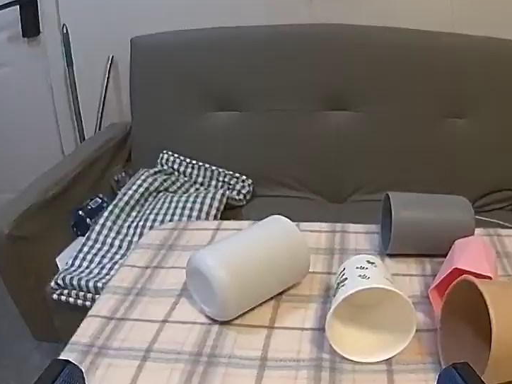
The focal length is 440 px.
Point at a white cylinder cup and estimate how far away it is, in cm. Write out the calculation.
Pixel: (249, 276)
Opposite edges: (191, 299), (303, 236)
Size in pixels = √((303 − 191)² + (299 − 236)²) = 129 px
Physical size ≈ 12.0 cm
Depth = focal length × physical size / size in pixels = 440 × 12.0 / 129 = 40.9 cm
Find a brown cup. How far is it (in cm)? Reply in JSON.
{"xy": [505, 331], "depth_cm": 25.6}
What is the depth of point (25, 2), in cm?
113.0
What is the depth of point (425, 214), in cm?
44.9
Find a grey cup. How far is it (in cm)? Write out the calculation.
Pixel: (427, 223)
Opposite edges: (427, 193), (427, 256)
Size in pixels = 256 − 193 = 63 px
Physical size ≈ 7.0 cm
Depth = focal length × physical size / size in pixels = 440 × 7.0 / 63 = 48.9 cm
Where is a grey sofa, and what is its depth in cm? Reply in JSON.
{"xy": [339, 126], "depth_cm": 105.2}
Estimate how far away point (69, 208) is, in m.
0.973
